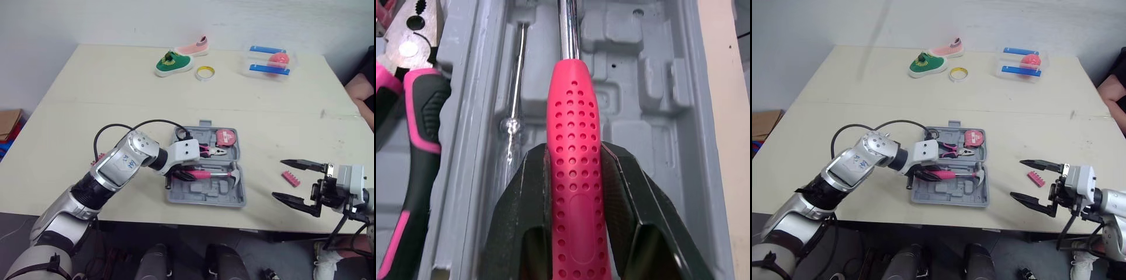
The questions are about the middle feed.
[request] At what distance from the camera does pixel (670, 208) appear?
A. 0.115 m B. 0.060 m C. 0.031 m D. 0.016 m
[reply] B
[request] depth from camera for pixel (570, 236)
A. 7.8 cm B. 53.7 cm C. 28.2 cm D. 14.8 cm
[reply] A
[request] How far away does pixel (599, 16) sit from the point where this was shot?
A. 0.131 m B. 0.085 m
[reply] A
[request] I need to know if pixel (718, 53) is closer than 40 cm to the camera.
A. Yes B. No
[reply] A
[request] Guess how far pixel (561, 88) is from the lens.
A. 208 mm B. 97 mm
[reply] B
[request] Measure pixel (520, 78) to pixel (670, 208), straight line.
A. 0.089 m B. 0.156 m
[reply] A
